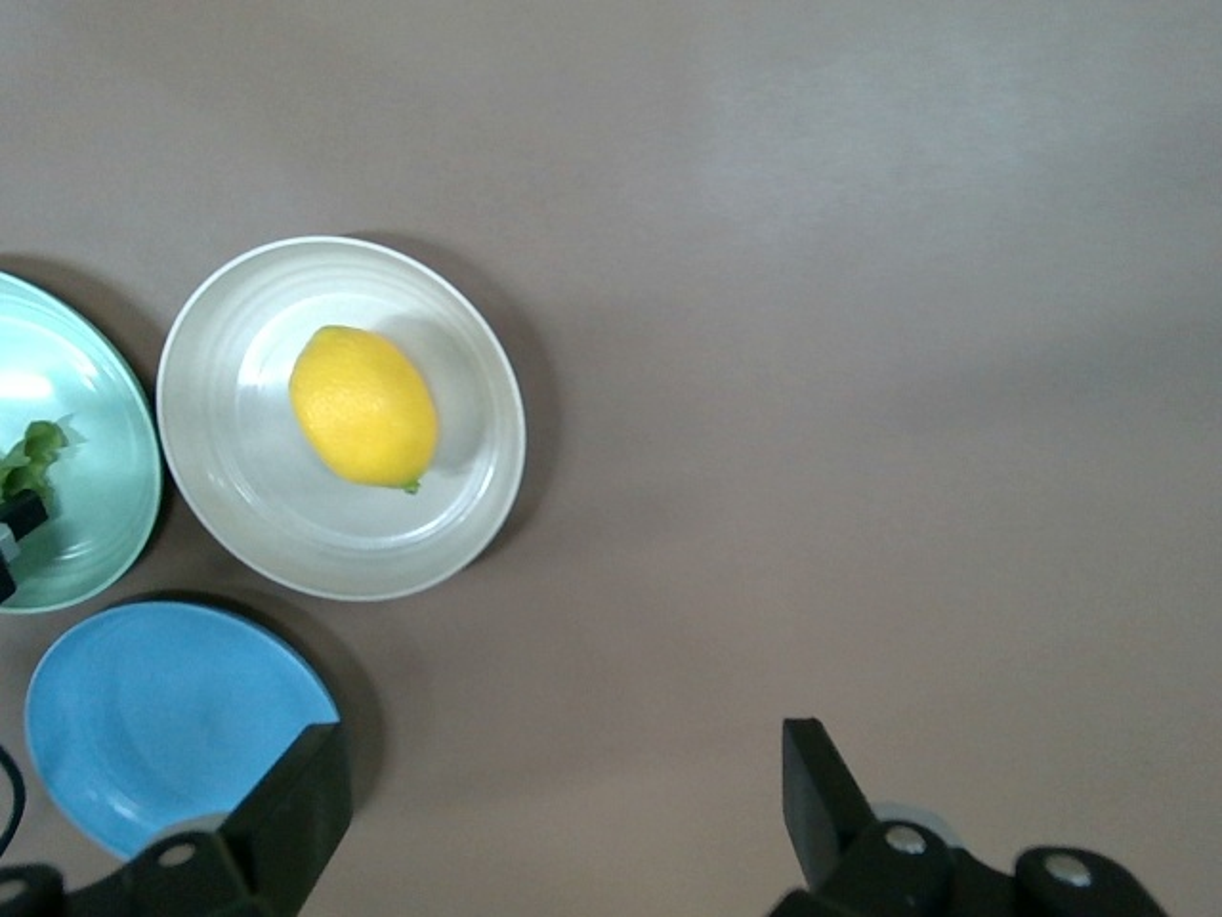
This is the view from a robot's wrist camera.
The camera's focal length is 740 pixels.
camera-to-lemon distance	35.0 centimeters
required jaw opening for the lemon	7.1 centimeters
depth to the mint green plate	41.1 centimeters
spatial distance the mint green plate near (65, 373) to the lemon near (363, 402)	20.0 centimeters
